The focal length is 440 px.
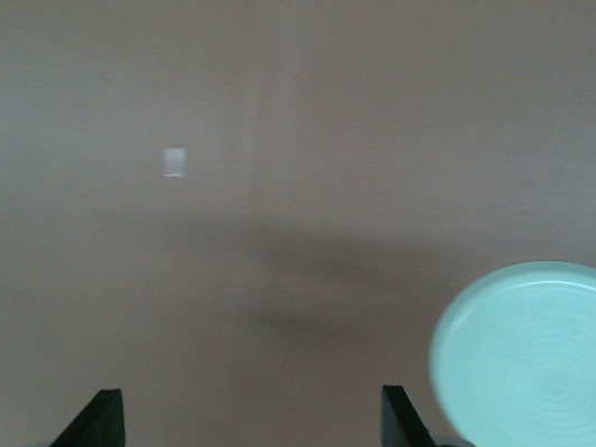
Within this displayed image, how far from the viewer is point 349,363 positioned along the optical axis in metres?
0.405

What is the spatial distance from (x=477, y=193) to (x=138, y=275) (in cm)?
35.4

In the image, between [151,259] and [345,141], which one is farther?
[151,259]

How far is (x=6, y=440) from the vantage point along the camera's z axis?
560 millimetres

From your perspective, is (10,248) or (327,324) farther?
(10,248)

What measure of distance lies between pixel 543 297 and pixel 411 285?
0.329 ft

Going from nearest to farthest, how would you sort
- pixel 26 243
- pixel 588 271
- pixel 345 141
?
pixel 588 271 < pixel 345 141 < pixel 26 243

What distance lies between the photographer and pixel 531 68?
35.0cm

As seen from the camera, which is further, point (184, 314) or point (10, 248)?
point (10, 248)

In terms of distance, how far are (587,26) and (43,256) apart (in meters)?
0.596

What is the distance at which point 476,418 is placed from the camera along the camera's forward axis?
1.165 ft

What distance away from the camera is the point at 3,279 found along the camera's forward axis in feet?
1.799

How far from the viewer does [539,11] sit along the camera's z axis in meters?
0.347

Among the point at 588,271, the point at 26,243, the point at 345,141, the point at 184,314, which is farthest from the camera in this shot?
the point at 26,243

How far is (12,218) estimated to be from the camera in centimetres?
53.9

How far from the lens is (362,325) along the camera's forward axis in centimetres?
40.0

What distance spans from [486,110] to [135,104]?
0.350 meters

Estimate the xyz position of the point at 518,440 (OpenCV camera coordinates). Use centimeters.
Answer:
(17.4, 17.2, 34.6)

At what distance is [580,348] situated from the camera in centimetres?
33.0

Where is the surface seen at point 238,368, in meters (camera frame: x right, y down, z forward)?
(-0.061, 0.149, 0.443)

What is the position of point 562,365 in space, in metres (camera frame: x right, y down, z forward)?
(0.200, 0.108, 0.334)

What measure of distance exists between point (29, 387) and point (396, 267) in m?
0.490

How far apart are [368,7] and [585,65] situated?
0.584 ft
